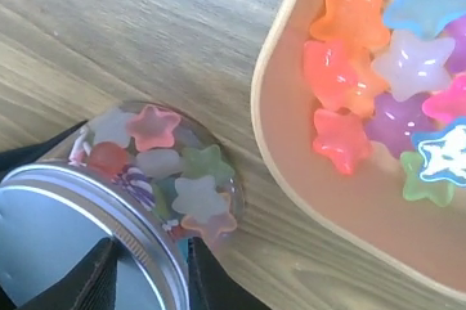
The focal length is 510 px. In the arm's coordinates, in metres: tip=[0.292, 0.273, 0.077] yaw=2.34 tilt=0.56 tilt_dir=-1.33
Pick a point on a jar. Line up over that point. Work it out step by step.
Jar: pixel (143, 178)
Going straight down, the gripper lands at: (171, 221)
Error right in the picture ≈ -0.020 m
Error up in the picture ≈ 0.001 m
Picture right, in the arm's axes = (cos(yaw), sin(yaw)) = (cos(2.34), sin(2.34)) = (-0.696, 0.718)
Picture up, in the arm's axes = (-sin(yaw), cos(yaw)) = (-0.718, -0.696)
Move = error right × picture right + error up × picture up = -0.020 × (-0.696, 0.718) + 0.001 × (-0.718, -0.696) = (0.013, -0.015) m
Goal = tip + move = (0.292, 0.273) + (0.013, -0.015) = (0.305, 0.258) m
Length of the move = √(0.013² + (-0.015)²) = 0.01985 m
Lined up before the move (within 0.02 m)? 0.01985 < 0.02, so yes
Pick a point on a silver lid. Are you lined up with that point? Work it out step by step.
Silver lid: pixel (48, 212)
Going straight down, the gripper lands at: (171, 221)
Error right in the picture ≈ -0.037 m
Error up in the picture ≈ 0.001 m
Picture right, in the arm's axes = (cos(yaw), sin(yaw)) = (cos(2.34), sin(2.34)) = (-0.696, 0.718)
Picture up, in the arm's axes = (-sin(yaw), cos(yaw)) = (-0.718, -0.696)
Move = error right × picture right + error up × picture up = -0.037 × (-0.696, 0.718) + 0.001 × (-0.718, -0.696) = (0.025, -0.027) m
Goal = tip + move = (0.292, 0.273) + (0.025, -0.027) = (0.317, 0.246) m
Length of the move = √(0.025² + (-0.027)²) = 0.037 m
Lined up (within 0.02 m)? 0.037 ≥ 0.02, so no
